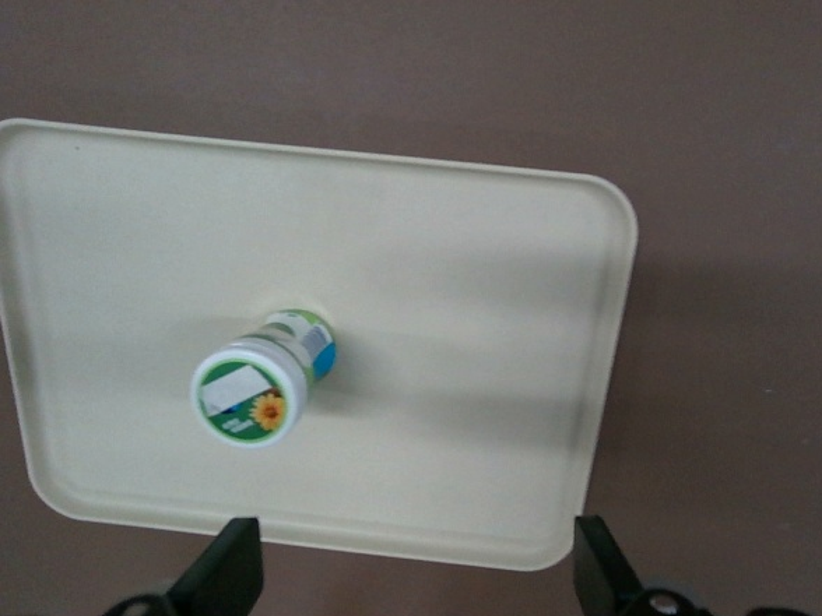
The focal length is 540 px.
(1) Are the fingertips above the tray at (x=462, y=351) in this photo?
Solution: no
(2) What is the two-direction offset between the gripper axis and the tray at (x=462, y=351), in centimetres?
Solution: right 1.4cm, up 1.9cm
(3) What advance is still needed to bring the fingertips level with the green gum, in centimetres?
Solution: 9.8cm
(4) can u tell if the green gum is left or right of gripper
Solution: left
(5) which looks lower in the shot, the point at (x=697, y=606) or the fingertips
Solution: the point at (x=697, y=606)
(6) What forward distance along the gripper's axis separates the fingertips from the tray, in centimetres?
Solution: 19.2cm
